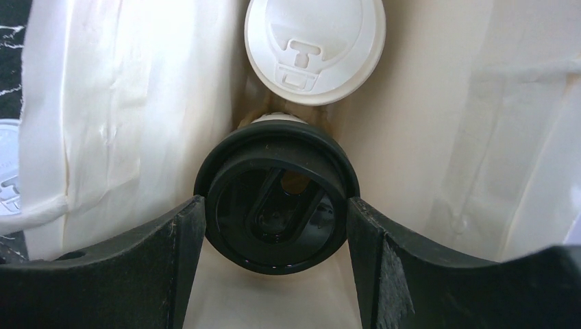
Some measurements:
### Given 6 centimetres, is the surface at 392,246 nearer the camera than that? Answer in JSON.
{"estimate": false}

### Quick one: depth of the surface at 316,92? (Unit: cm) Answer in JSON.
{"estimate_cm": 17.7}

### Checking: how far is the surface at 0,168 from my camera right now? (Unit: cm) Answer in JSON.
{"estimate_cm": 25.8}

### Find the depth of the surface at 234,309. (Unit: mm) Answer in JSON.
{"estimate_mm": 144}

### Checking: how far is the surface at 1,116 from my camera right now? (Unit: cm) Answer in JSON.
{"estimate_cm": 26.3}

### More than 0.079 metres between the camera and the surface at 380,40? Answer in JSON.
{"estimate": true}

